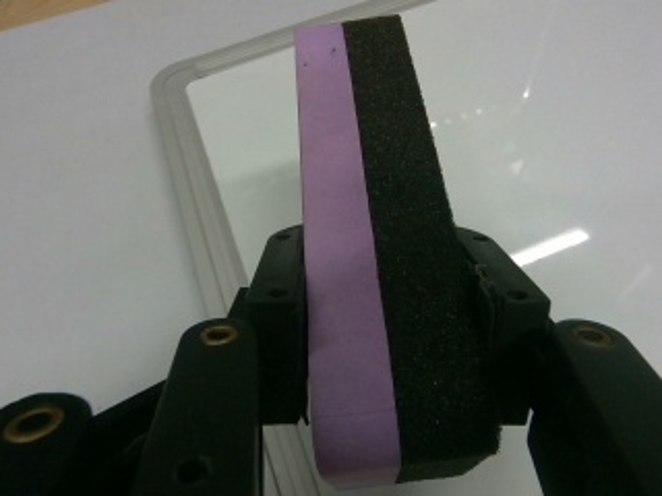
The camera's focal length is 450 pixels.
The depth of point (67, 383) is 6.3 in.
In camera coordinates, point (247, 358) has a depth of 2.6 in.
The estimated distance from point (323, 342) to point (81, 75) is 10.3 in.
